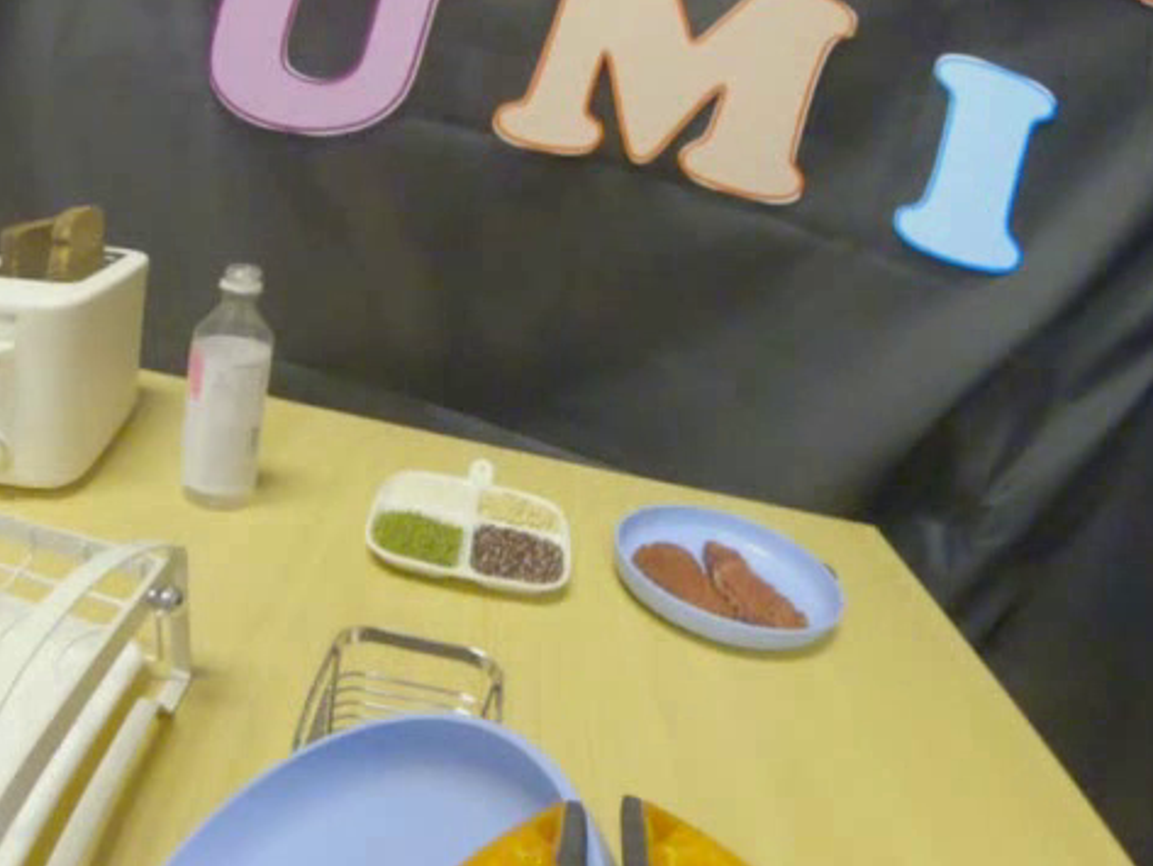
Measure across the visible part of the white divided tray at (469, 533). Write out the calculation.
Actual size ≈ 16.7 cm
Edges: (372, 500), (572, 544)
Size in pixels = √((572 - 372)² + (544 - 500)²) = 205 px
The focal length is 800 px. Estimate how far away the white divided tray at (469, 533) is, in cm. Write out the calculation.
Distance = focal length × actual size / size in pixels = 800 × 16.7 / 205 = 65.2 cm
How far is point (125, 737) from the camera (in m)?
0.31
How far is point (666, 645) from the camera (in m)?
0.57
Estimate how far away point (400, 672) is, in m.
0.46
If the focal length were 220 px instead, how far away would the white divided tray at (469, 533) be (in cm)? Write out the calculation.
Distance = focal length × actual size / size in pixels = 220 × 16.7 / 205 = 17.9 cm
